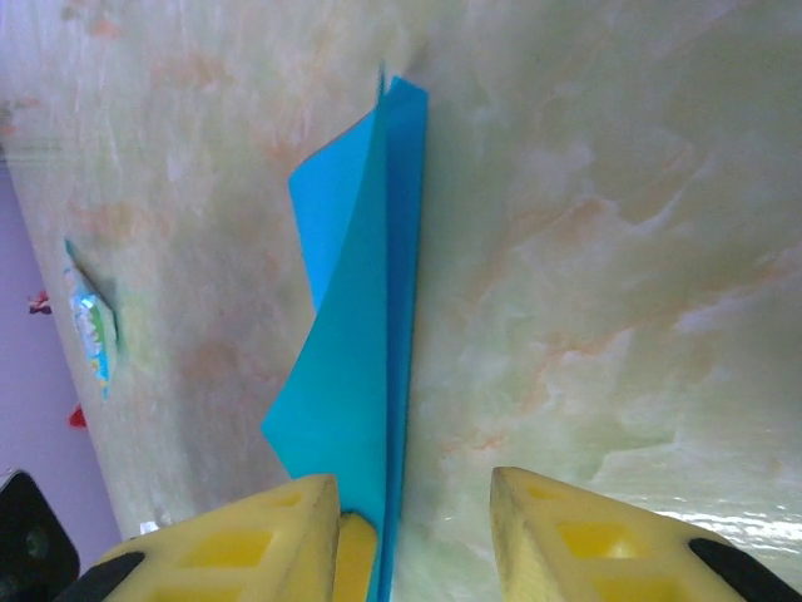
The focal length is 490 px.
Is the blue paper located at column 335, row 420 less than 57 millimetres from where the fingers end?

no

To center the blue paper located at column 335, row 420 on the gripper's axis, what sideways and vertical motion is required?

left 26 millimetres; down 37 millimetres

